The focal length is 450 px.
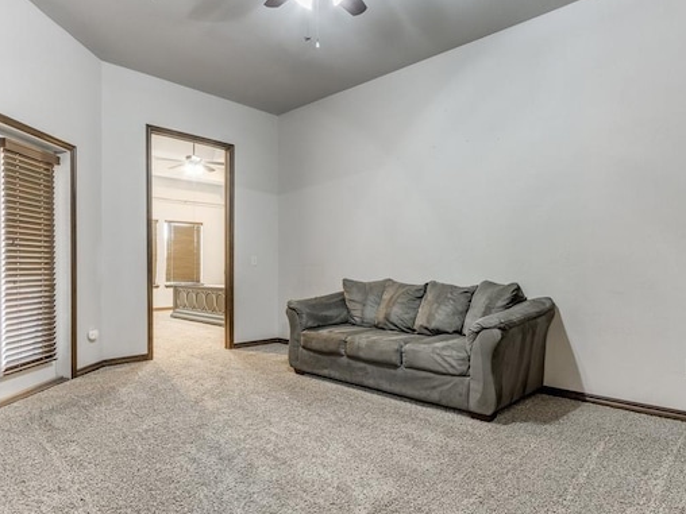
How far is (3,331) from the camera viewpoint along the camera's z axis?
10.8 feet

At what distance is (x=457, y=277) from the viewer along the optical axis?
394cm

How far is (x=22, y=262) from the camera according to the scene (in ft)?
11.4

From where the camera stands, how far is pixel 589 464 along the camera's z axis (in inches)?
85.9

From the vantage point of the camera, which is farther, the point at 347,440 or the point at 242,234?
the point at 242,234

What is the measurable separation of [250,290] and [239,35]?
2811 mm

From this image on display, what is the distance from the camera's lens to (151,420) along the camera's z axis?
2.90 m

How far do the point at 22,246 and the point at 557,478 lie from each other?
152 inches

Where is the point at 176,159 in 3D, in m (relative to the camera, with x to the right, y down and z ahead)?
(-3.04, -1.77, 8.36)

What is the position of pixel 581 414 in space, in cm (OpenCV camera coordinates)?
(157, 104, 291)

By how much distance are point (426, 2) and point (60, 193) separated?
3.34m

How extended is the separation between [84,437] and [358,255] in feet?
9.66

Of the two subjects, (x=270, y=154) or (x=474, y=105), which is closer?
(x=474, y=105)

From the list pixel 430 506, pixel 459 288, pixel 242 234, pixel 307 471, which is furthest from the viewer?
pixel 242 234

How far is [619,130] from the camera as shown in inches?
121

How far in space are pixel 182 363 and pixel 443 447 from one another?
9.80 ft

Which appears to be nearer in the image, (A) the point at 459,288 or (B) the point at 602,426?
(B) the point at 602,426

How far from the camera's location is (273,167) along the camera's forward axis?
5735 millimetres

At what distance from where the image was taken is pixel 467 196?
3882 mm

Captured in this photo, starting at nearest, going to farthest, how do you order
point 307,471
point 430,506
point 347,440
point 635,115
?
point 430,506
point 307,471
point 347,440
point 635,115

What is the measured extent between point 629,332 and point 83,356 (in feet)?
14.4

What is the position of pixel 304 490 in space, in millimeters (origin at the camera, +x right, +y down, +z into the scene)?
(-168, 1030, 1983)

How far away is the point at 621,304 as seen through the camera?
3.05 meters
